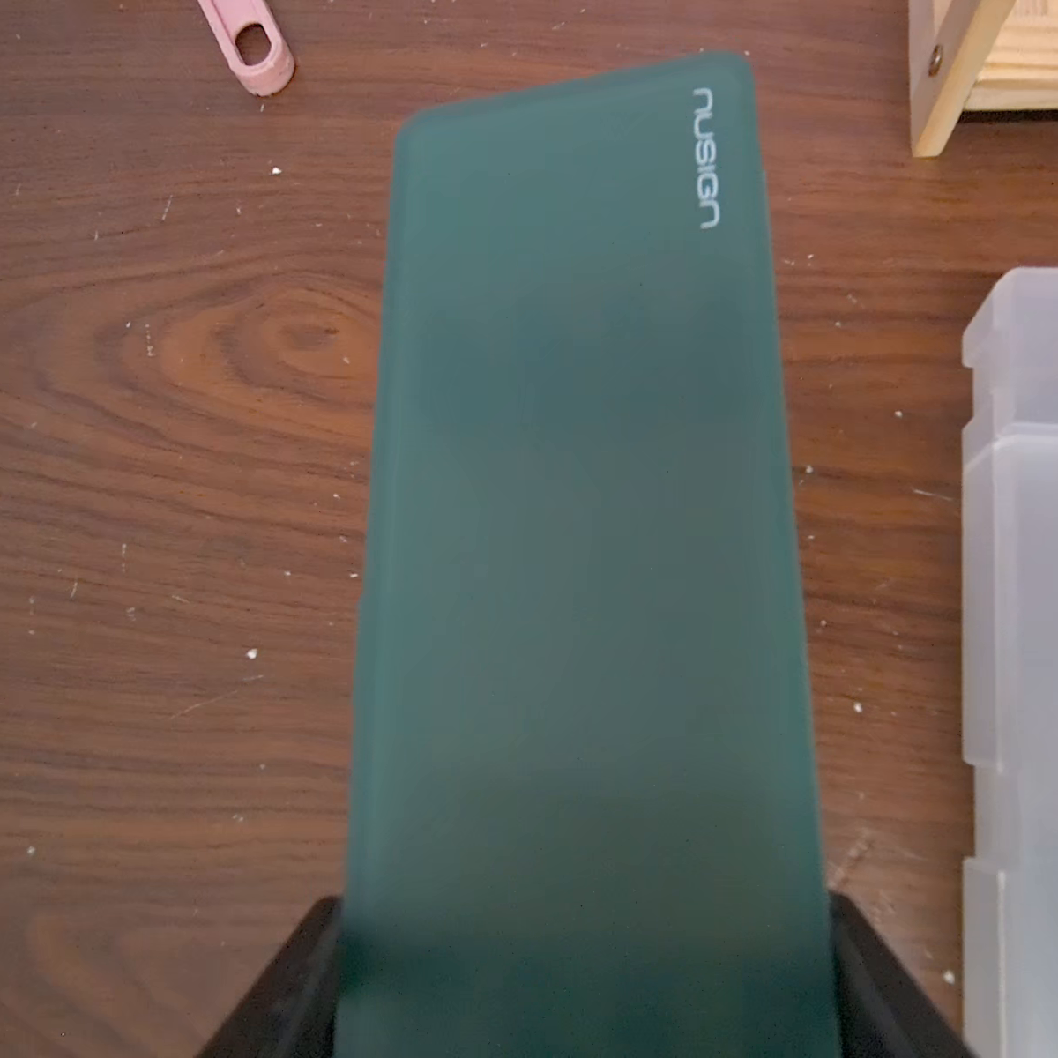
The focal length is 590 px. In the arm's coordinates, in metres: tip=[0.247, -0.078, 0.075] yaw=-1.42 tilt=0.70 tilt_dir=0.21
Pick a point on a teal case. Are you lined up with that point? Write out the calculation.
Teal case: pixel (651, 556)
Where the gripper would land if it went straight down: (614, 825)
Error right in the picture ≈ 0.008 m
Error up in the picture ≈ 0.048 m
Picture right, in the arm's axes = (cos(yaw), sin(yaw)) = (cos(-1.42), sin(-1.42)) = (0.150, -0.989)
Picture up, in the arm's axes = (-sin(yaw), cos(yaw)) = (0.989, 0.150)
Move = error right × picture right + error up × picture up = 0.008 × (0.150, -0.989) + 0.048 × (0.989, 0.150) = (0.049, -0.001) m
Target = tip + move = (0.247, -0.078) + (0.049, -0.001) = (0.296, -0.079) m
Distance to move = √(0.049² + (-0.001)²) = 0.049 m
Lined up (within 0.02 m)? 0.049 ≥ 0.02, so no
